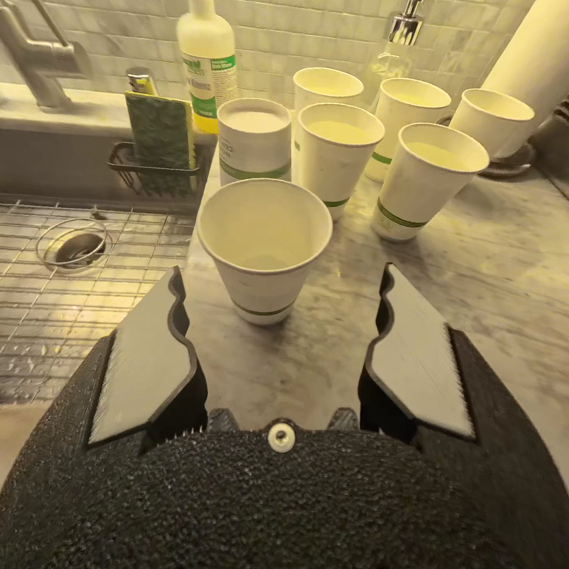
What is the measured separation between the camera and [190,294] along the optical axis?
24.7 centimetres

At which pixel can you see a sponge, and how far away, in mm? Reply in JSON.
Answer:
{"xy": [160, 132], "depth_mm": 396}

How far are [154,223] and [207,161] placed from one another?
0.188 meters

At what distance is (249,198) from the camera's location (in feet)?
0.600

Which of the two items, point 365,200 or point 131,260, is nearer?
point 365,200

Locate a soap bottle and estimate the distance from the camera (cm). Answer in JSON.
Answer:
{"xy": [209, 61], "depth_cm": 33.4}

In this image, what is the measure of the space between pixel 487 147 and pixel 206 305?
1.353ft

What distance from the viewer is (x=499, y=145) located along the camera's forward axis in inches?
12.50

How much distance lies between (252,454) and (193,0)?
1.584ft

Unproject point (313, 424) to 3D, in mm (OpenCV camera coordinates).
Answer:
(24, 113, 192)

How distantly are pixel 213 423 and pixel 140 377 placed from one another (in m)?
0.026

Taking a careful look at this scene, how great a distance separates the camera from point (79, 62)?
0.366 meters

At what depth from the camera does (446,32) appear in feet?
1.306

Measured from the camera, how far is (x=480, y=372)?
0.071 metres

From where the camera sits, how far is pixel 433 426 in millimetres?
58

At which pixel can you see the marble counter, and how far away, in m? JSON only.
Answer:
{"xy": [446, 277], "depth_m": 0.288}

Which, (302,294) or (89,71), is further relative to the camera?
(89,71)

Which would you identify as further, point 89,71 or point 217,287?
point 89,71

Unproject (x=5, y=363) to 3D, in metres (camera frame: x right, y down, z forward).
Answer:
(-0.413, 0.117, 0.354)

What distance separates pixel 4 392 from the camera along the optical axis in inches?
13.06

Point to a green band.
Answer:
(264, 312)
